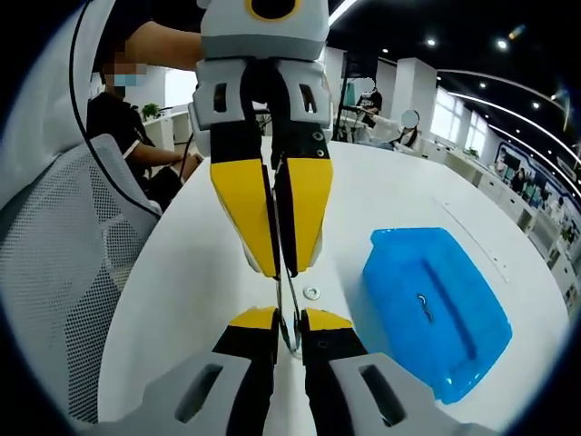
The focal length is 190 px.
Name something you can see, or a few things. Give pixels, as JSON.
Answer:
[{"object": "mesh chair", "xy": [54, 273]}]

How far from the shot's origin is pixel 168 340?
0.110 m

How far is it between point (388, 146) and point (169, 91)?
4.787 metres

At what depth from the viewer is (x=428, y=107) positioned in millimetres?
2865

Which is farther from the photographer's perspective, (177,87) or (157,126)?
(177,87)

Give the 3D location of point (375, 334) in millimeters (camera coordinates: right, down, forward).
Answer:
(72, 98, 135)

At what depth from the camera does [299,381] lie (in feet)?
0.335

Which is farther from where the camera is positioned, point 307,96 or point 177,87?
point 177,87

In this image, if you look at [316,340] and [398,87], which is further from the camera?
[398,87]

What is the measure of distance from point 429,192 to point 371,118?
1.982 m

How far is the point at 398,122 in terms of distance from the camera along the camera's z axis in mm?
1769

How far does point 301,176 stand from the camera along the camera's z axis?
0.076m

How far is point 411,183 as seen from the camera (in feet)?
1.459

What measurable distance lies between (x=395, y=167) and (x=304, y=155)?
0.588m

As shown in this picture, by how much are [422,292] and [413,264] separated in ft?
0.136

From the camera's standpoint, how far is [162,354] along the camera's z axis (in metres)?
0.098

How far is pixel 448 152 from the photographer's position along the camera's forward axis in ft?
6.739

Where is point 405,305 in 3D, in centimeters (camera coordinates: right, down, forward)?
(8.4, 6.2, 11.6)
